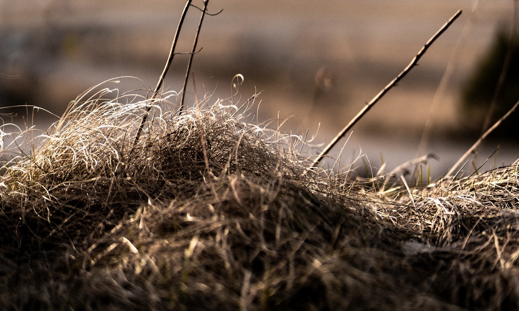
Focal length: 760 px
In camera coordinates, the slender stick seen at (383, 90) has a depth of 982 millimeters.
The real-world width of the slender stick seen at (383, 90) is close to 8 millimeters.
